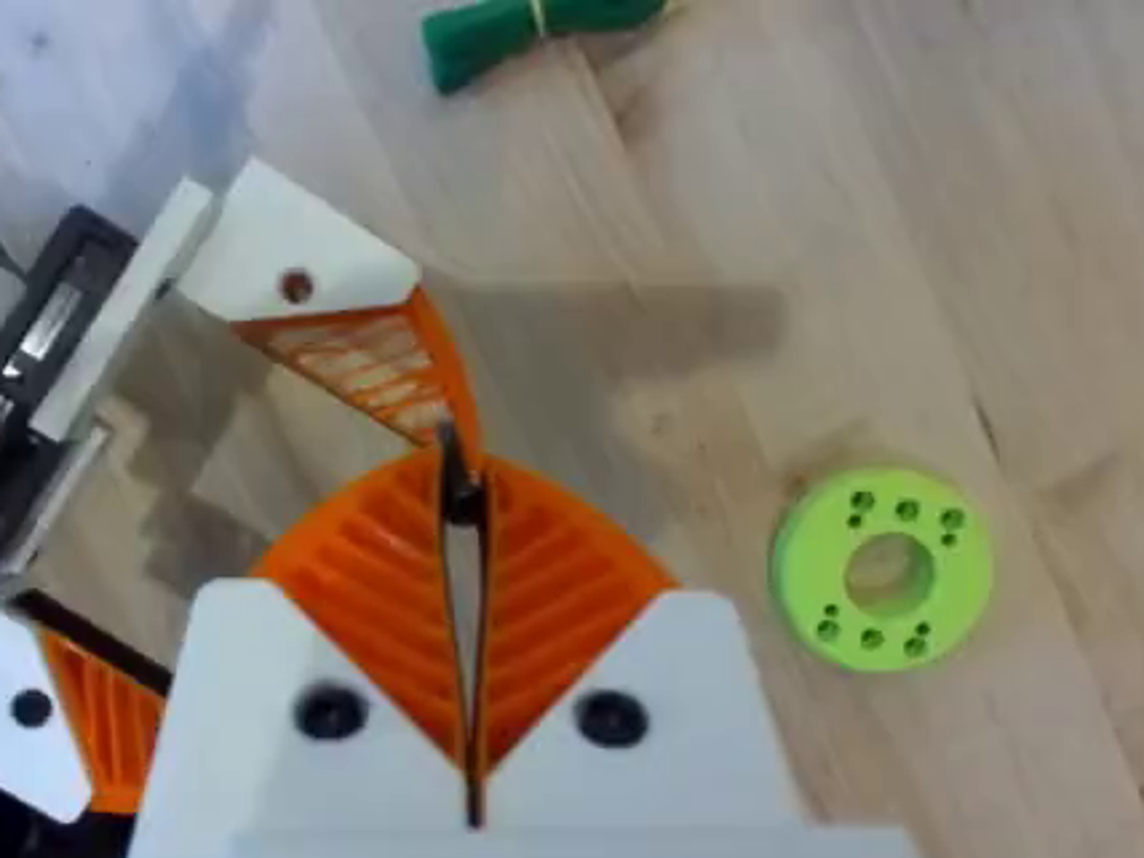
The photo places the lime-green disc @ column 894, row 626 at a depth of 41.4cm.
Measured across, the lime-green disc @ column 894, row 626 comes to 9.1cm.
